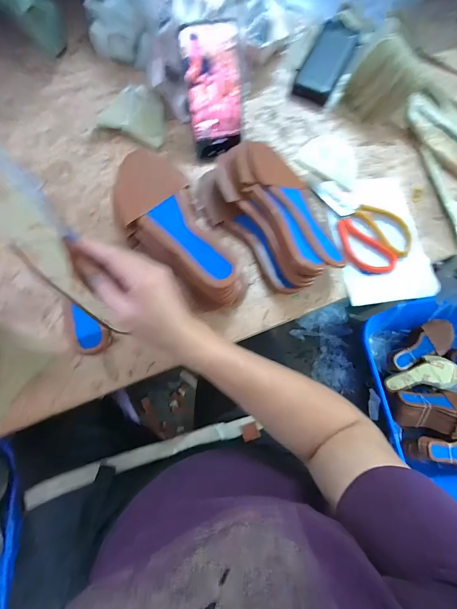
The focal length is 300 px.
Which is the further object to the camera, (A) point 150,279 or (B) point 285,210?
(B) point 285,210

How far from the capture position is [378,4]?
0.60 metres

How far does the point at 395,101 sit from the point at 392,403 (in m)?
0.84

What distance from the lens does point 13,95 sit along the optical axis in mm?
507

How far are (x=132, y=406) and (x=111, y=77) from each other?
88.4 cm

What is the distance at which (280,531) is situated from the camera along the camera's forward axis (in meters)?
0.21

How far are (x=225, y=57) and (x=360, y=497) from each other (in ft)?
1.75

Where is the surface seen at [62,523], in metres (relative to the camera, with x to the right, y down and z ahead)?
(-0.240, 0.317, 0.435)

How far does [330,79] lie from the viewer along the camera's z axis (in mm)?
537

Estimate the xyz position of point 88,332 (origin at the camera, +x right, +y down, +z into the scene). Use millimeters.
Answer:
(-177, 36, 382)

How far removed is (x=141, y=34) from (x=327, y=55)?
320mm

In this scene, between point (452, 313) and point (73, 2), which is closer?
point (73, 2)

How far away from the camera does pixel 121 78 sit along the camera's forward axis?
0.56 metres

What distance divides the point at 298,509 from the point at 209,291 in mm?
221

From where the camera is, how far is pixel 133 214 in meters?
0.39

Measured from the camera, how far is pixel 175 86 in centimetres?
46.4

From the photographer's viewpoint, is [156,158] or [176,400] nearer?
[156,158]

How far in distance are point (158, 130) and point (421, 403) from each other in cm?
98.8

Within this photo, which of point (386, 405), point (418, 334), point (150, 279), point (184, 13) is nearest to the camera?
point (150, 279)

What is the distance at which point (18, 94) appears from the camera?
1.686 ft

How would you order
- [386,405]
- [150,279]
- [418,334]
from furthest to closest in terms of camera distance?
[418,334], [386,405], [150,279]

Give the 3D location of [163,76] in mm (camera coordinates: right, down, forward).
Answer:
(-98, -343, 454)

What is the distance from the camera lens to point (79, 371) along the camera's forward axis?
38.0cm
